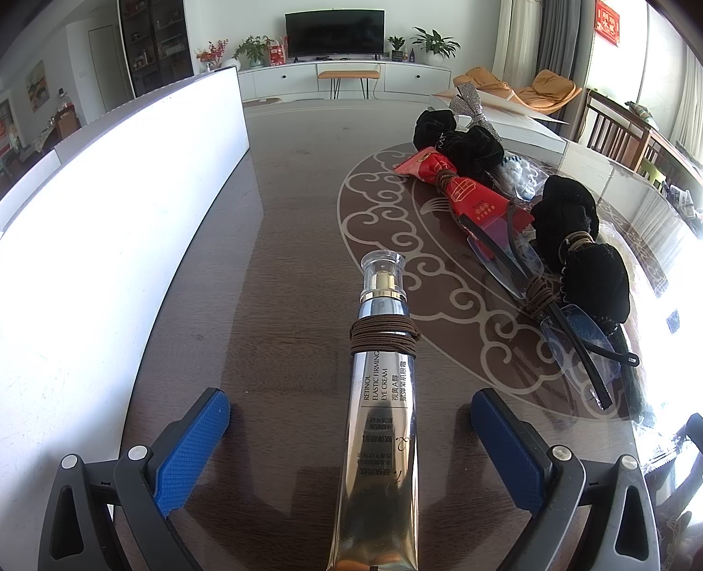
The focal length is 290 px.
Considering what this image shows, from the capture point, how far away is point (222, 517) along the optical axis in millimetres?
79

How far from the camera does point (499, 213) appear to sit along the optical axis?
0.548ft

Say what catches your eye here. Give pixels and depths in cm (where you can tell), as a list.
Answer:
- tabletop (285, 246): 17.8 cm
- tall white panel (99, 227)
- eye cream tube (378, 434): 8.6 cm
- red packet (468, 191): 18.5 cm

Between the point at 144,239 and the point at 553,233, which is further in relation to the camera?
the point at 553,233

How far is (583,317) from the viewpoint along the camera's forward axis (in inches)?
4.51

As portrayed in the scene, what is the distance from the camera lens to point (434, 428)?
107 mm

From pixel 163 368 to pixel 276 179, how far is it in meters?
0.18

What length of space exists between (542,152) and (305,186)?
0.37m

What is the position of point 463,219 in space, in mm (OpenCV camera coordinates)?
(70, -42, 168)

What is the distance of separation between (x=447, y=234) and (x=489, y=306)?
0.06 meters

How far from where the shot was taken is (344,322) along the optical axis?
141 millimetres

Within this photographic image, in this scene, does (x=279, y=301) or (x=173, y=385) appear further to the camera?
(x=279, y=301)

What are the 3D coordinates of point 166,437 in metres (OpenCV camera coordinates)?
(-0.058, 0.046, 0.067)

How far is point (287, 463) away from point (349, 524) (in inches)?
1.54

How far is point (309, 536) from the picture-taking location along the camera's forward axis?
7.7 cm

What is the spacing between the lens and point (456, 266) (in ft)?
0.55

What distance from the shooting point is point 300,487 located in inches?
3.57

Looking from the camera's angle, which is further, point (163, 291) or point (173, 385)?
point (163, 291)
